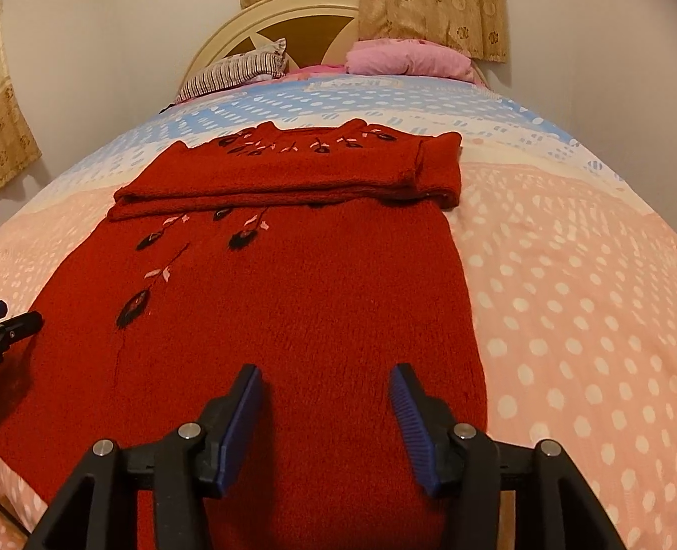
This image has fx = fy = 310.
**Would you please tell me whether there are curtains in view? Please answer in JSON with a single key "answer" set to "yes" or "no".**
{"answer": "yes"}

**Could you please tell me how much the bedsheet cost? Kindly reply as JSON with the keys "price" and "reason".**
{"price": null, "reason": "I'm sorry, but the cost of the bedsheet can't be told from the photo."}

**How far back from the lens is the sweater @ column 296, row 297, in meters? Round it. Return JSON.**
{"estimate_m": 0.15}

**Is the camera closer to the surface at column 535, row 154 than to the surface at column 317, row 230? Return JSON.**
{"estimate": false}

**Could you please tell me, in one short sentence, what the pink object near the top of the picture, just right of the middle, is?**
It is a pink pillow.

